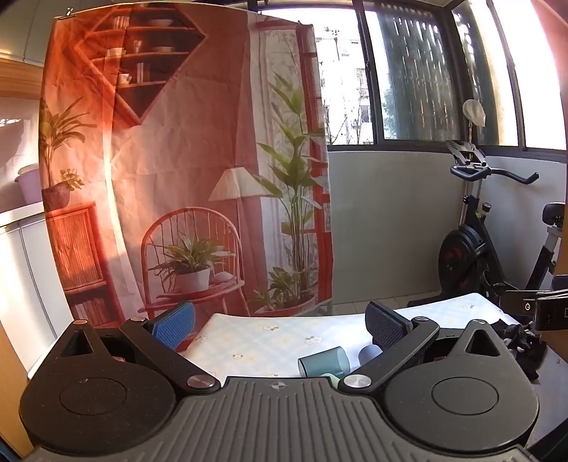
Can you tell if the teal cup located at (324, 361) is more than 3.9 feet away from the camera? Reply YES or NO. NO
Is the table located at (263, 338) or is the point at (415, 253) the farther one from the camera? the point at (415, 253)
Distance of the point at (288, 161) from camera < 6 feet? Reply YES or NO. YES
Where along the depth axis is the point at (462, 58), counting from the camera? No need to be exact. ~4 feet
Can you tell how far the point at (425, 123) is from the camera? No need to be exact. ~5 feet
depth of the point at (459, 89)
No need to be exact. ~5 feet
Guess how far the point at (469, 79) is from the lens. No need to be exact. ~4 feet
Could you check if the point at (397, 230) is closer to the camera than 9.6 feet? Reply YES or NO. YES
